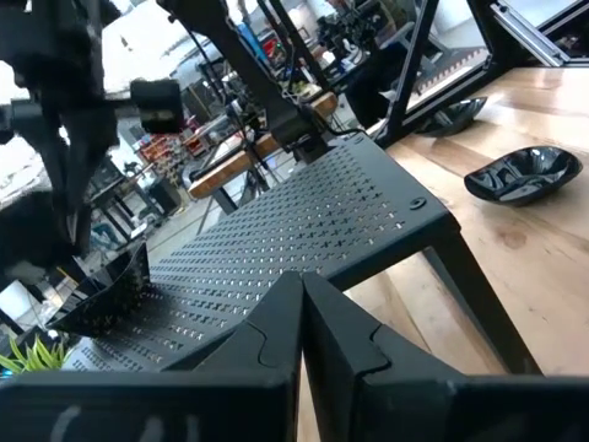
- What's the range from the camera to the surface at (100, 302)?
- ~341 mm
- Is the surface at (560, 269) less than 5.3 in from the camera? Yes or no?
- No
